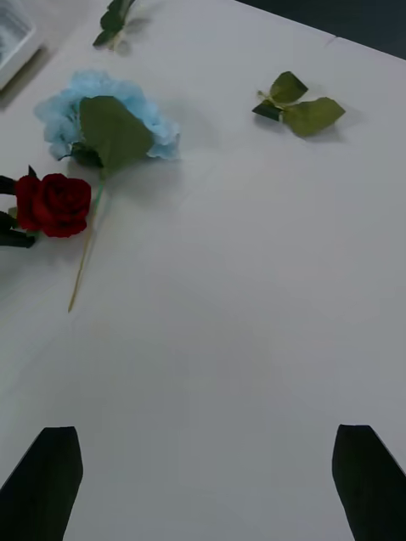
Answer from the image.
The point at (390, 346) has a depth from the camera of 27.4 cm.
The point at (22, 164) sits 52.3 cm from the camera.
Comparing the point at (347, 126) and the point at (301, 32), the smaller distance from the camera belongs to the point at (347, 126).
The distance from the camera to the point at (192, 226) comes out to 37.6 cm.
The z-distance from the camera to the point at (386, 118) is 33.1 cm.
